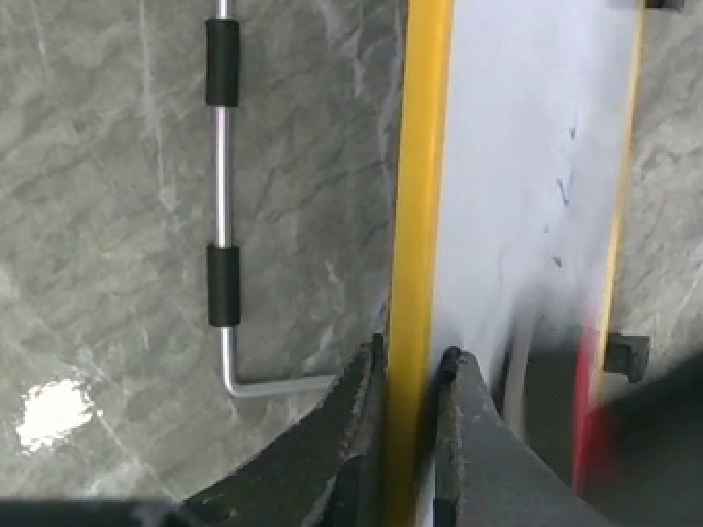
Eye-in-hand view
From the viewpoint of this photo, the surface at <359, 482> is 9 centimeters away.
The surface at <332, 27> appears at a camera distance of 27 centimeters.
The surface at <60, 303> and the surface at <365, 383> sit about 16 centimeters from each other.
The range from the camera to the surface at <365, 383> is 12 centimeters.
